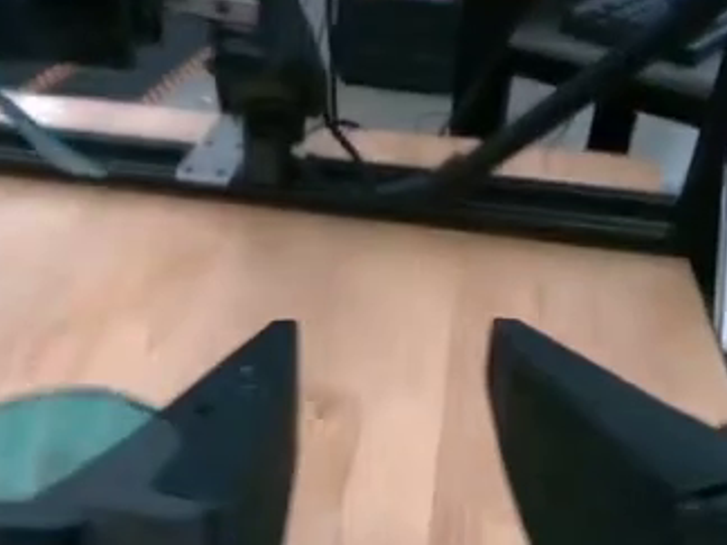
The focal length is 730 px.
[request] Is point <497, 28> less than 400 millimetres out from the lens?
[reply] No
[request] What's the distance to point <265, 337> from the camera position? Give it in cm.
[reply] Estimated at 9.8 centimetres.
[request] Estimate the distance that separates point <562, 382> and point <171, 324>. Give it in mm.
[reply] About 460 millimetres, straight-line.
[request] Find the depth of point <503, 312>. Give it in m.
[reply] Close to 0.541 metres.
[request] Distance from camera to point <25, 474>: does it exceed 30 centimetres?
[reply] No
